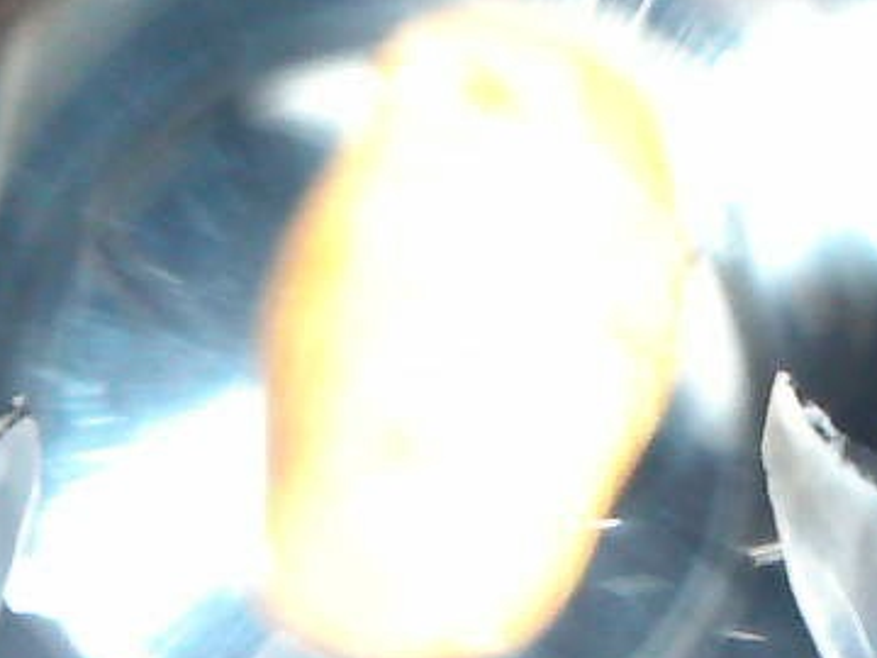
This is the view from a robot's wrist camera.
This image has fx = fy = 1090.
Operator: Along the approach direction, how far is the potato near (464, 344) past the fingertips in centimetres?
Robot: 0.6 cm
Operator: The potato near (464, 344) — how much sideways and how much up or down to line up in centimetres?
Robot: Right 0.5 cm; up 0.8 cm
